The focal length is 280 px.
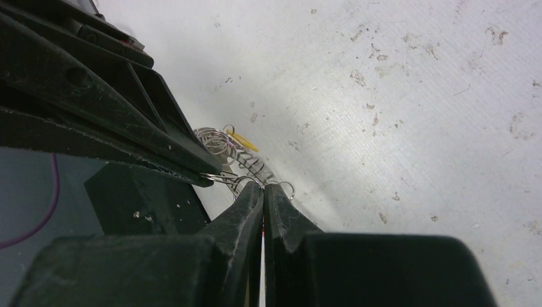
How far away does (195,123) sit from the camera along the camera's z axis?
34.7 centimetres

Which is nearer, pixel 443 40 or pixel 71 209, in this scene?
pixel 443 40

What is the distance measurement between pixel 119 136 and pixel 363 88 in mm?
244

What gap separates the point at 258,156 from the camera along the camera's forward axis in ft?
1.027

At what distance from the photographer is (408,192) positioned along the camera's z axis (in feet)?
0.869

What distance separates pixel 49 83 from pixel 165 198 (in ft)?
0.818

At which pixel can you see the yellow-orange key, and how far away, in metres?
(243,141), 0.321 metres

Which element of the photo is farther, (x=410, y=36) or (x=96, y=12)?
(x=96, y=12)

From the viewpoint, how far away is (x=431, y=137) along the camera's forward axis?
0.267 metres

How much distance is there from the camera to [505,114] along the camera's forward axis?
252 millimetres

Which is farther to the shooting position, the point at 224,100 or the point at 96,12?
the point at 96,12

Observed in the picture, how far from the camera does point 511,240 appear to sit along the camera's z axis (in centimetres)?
23.5

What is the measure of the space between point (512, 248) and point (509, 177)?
0.199 ft

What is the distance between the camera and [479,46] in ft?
0.882

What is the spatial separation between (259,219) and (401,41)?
0.283 metres

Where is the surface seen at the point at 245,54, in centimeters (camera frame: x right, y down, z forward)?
(-3.0, -12.3, 34.4)

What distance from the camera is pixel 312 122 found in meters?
0.304

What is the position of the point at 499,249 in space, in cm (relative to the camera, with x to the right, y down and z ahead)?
(19.9, 8.3, 23.6)
